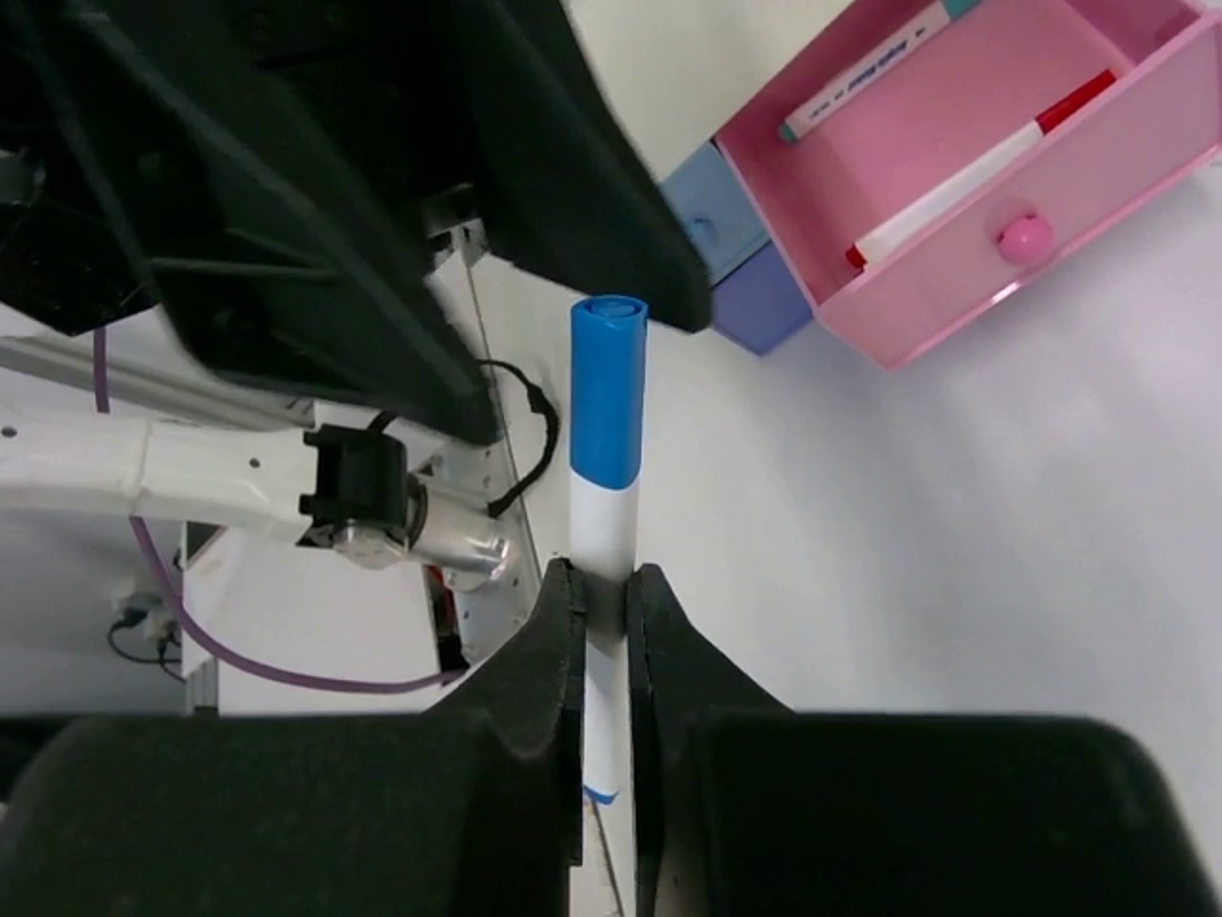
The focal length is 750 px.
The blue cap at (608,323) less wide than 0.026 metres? Yes
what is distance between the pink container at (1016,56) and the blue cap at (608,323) 0.32 metres
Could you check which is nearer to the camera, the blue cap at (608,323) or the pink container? The blue cap
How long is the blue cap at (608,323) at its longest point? 0.03 metres
